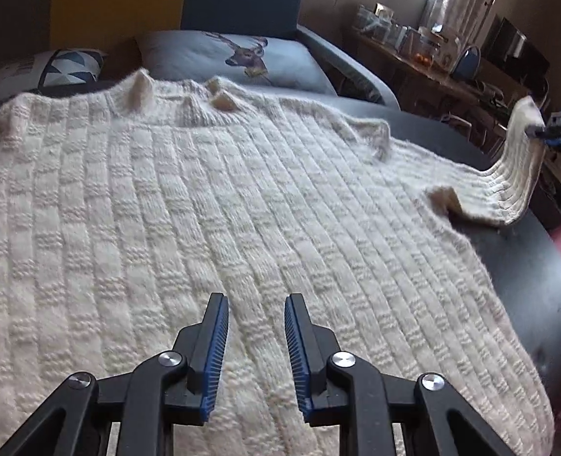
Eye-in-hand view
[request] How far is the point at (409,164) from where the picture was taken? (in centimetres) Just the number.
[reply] 34.2
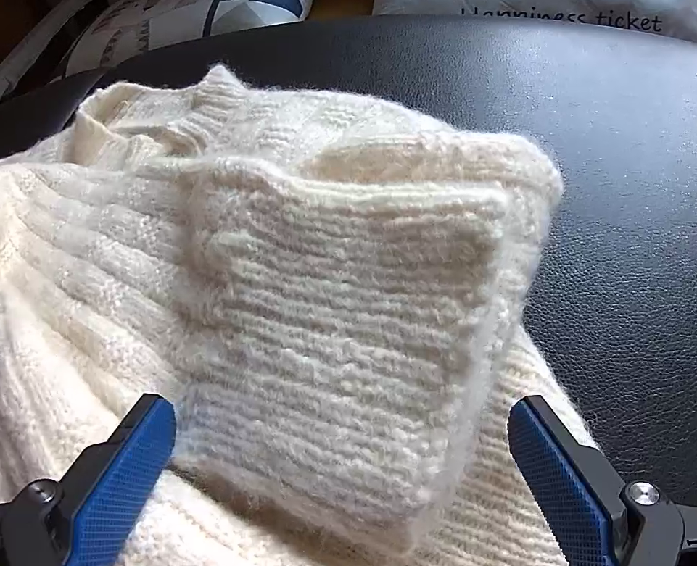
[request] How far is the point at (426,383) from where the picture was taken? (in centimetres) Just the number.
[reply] 10.3
